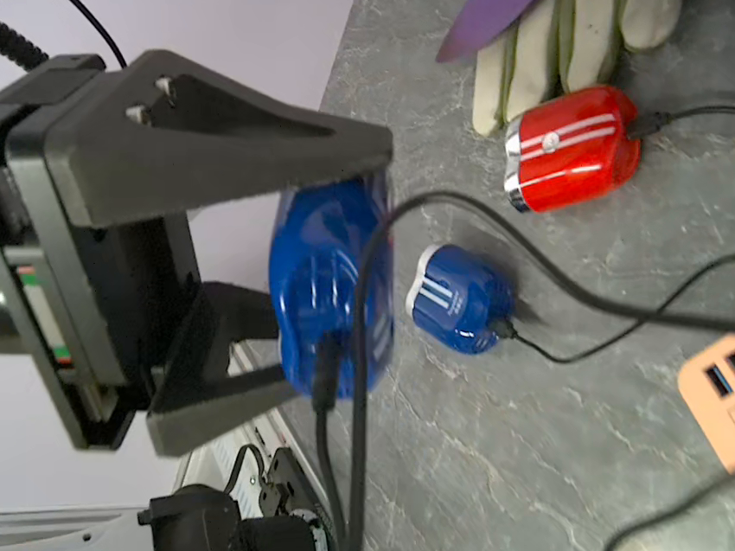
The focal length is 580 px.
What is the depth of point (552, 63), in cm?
34.2
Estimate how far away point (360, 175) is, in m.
0.150
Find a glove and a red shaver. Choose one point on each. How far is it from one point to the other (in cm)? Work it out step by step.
Glove: at (578, 17), depth ≈ 33.1 cm
Red shaver: at (571, 161), depth ≈ 30.0 cm
Offset in the image plane ≈ 8.6 cm
Depth offset = 33.1 - 30.0 = 3.1 cm
Straight-line distance = sqrt(offset in the image plane^2 + depth offset^2) = sqrt(8.6^2 + 3.1^2) = 9.1 cm
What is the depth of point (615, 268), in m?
0.304
